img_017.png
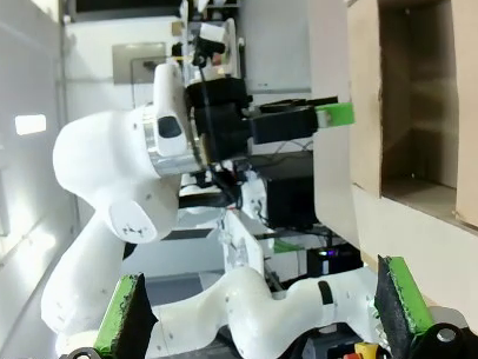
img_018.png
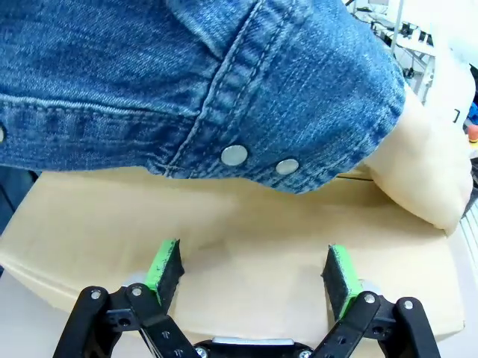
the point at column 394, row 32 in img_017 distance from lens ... 56.7 cm.
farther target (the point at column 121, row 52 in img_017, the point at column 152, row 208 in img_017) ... The point at column 121, row 52 in img_017.
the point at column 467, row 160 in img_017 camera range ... 35.0 cm.
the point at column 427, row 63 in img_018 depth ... 143.3 cm.
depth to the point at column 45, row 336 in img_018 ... 19.4 cm.
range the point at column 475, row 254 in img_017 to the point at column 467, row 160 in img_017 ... 8.6 cm.
